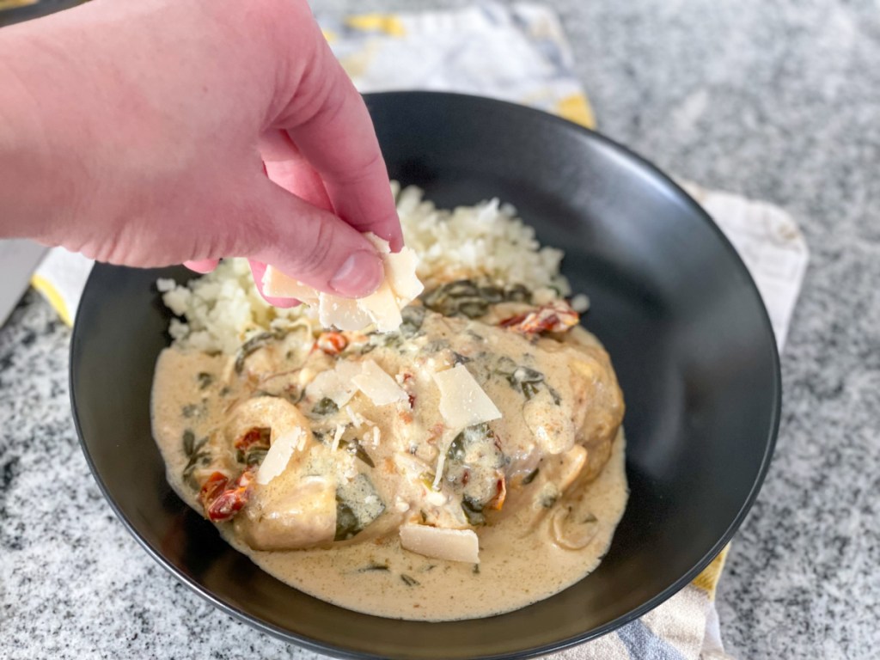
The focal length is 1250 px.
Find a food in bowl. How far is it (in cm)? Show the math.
Location: (402, 427)
Endpoints: (152, 412), (620, 441)
Size in pixels = sqrt((620 - 152)**2 + (441 - 412)**2) = 469 px
Physical size ~ 14.8 cm
Distance from the camera = focal length * physical size / size in pixels = 1250 * 14.8 / 469 = 39.4 cm
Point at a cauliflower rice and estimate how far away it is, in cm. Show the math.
Location: (424, 231)
Endpoints: (174, 313), (561, 253)
Size in pixels = sqrt((561 - 174)**2 + (313 - 253)**2) = 392 px
Physical size ~ 14.4 cm
Distance from the camera = focal length * physical size / size in pixels = 1250 * 14.4 / 392 = 45.9 cm
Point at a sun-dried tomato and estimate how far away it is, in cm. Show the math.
Location: (544, 320)
Endpoints: (499, 325), (579, 315)
Size in pixels = sqrt((579 - 499)**2 + (325 - 315)**2) = 81 px
Physical size ~ 2.8 cm
Distance from the camera = focal length * physical size / size in pixels = 1250 * 2.8 / 81 = 43.2 cm
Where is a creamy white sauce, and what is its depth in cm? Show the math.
Location: (381, 556)
Endpoints: (155, 436), (617, 521)
Size in pixels = sqrt((617 - 155)**2 + (521 - 436)**2) = 470 px
Physical size ~ 14.7 cm
Distance from the camera = focal length * physical size / size in pixels = 1250 * 14.7 / 470 = 39.1 cm
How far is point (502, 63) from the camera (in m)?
0.568
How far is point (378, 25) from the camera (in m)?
0.581
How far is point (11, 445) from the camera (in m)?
0.418
